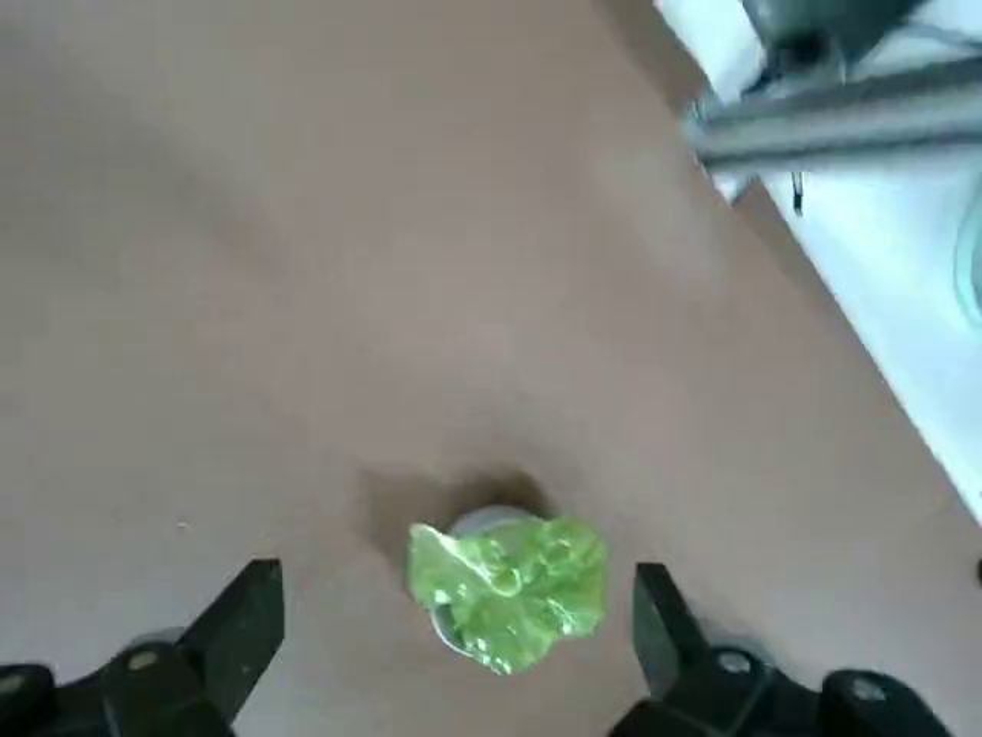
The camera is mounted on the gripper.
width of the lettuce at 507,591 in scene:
13.7 cm.
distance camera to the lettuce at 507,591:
41.0 cm.
